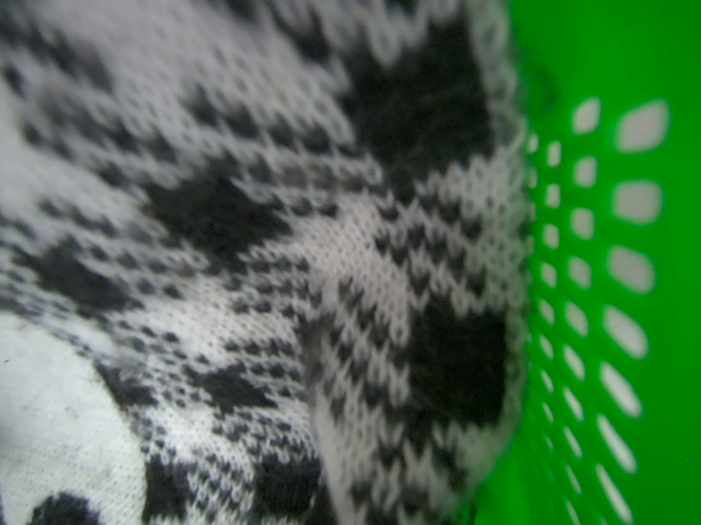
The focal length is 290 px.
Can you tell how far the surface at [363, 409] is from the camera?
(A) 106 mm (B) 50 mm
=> (A)
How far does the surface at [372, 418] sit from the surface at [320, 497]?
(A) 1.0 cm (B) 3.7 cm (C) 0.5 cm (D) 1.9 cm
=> (B)
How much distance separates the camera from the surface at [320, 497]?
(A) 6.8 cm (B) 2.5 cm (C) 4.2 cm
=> (A)
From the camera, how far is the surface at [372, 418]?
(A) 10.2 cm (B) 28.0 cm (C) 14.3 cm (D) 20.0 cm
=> (A)
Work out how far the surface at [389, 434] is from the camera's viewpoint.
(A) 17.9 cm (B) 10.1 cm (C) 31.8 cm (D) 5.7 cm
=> (B)
